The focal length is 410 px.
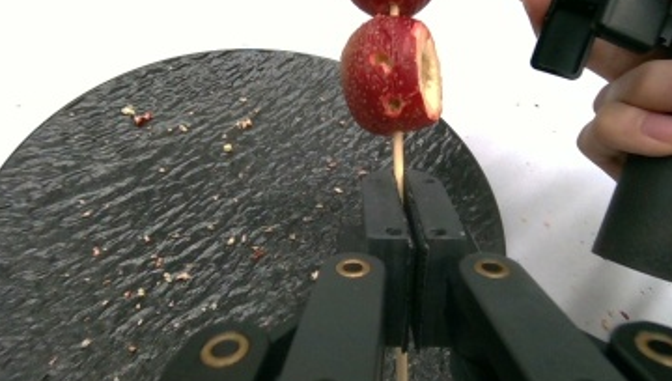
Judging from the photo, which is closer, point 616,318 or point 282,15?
point 616,318

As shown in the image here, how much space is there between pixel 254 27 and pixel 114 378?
24.0cm

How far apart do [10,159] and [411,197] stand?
0.547 feet

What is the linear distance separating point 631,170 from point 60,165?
0.213m

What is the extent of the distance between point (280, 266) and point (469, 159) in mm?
108

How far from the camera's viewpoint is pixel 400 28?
0.080m

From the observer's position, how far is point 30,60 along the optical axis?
9.44 inches

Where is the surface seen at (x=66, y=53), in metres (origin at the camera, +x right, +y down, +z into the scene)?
(-0.161, -0.082, 0.248)

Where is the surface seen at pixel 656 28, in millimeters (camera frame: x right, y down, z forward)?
(88, -44, 105)

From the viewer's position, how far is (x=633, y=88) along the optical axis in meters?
0.115

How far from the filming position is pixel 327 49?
0.288 metres

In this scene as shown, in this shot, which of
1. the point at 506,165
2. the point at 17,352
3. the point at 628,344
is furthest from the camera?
the point at 506,165

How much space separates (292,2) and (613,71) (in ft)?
0.824

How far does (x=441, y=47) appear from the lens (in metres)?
0.311

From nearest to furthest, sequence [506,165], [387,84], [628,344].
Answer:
[628,344] → [387,84] → [506,165]

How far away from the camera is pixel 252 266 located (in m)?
0.168

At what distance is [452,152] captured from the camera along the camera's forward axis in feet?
0.683

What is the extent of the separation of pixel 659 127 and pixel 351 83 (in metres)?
0.090

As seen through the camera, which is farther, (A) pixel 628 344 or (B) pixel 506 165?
(B) pixel 506 165

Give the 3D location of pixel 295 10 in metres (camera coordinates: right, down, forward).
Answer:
(-0.031, -0.141, 0.316)

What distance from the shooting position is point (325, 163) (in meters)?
0.208

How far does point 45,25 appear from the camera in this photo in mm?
262

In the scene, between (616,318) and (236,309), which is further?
(616,318)
